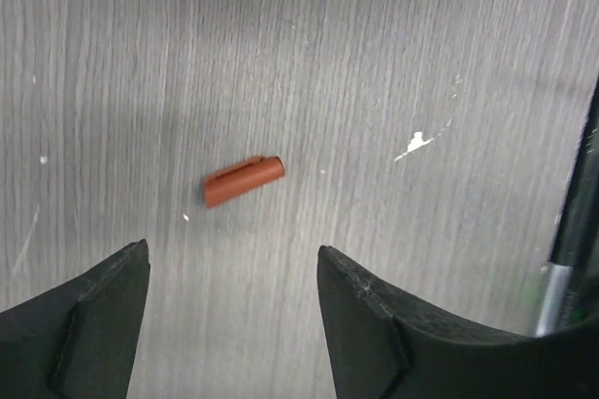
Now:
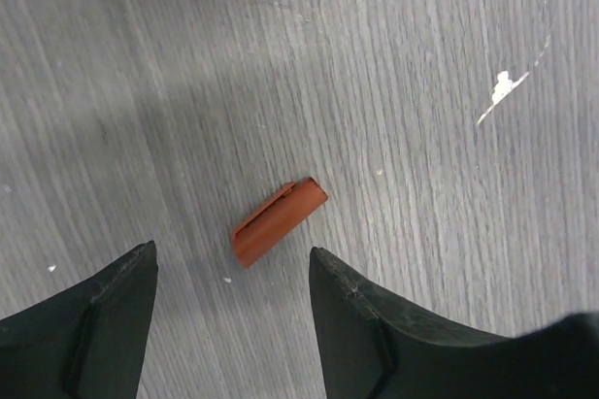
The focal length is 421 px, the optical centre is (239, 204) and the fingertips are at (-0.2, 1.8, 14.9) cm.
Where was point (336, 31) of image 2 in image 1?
[326, 62]
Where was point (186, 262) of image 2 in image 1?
[159, 191]
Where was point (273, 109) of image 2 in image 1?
[266, 98]
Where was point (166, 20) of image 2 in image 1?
[215, 7]
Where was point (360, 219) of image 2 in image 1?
[299, 201]
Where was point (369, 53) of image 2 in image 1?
[342, 86]
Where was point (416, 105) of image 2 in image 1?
[361, 133]
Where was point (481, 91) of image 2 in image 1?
[402, 139]
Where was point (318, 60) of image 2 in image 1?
[308, 77]
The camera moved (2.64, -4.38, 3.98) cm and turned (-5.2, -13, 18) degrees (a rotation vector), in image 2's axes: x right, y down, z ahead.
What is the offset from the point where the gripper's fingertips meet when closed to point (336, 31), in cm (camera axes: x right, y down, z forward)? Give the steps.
Same point in image 1: (326, 62)
Lens distortion: small
With the camera's turn undone = (326, 62) rotated by (5.2, 13, -18) degrees = (375, -31)
Disparity in y = -31 - 31 = -62 px
Pixels from centre = -31 - 204 = -235 px
Depth = (focal length × move down - pixels from centre × move ahead) / disparity = (421 × (-4.38) - (-235) × 3.98) / (-62) = (-1843.98 - (-935.3)) / (-62) = -908.68 / (-62) = 14.7 cm
Right of the camera = (x - centre x) × depth / focal length = (336 - 239) × 14.7 / 421 = 3.4 cm
Down from the camera = (y - centre y) × depth / focal length = (31 - 204) × 14.7 / 421 = -6.0 cm
Offset = (right, down, depth) - fingertips = (3.4, -6.0, 14.7) - (-0.2, 1.8, 14.9) = (3.6, -7.8, -0.2) cm
Between the fingers? no
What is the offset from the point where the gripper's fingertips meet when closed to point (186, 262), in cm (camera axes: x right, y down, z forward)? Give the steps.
Same point in image 1: (159, 191)
Lens distortion: small
With the camera's turn undone = (159, 191) rotated by (5.2, 13, -18) degrees = (248, 164)
Disparity in y = 164 - 262 = -98 px
Pixels from centre = 164 - 204 = -40 px
Depth = (focal length × move down - pixels from centre × move ahead) / disparity = (421 × (-4.38) - (-40) × 3.98) / (-98) = (-1843.98 - (-159.2)) / (-98) = -1684.78 / (-98) = 17.2 cm
Right of the camera = (x - centre x) × depth / focal length = (186 - 239) × 17.2 / 421 = -2.2 cm
Down from the camera = (y - centre y) × depth / focal length = (262 - 204) × 17.2 / 421 = 2.4 cm
Offset = (right, down, depth) - fingertips = (-2.2, 2.4, 17.2) - (-0.2, 1.8, 14.9) = (-2.0, 0.6, 2.3) cm
Between the fingers? no
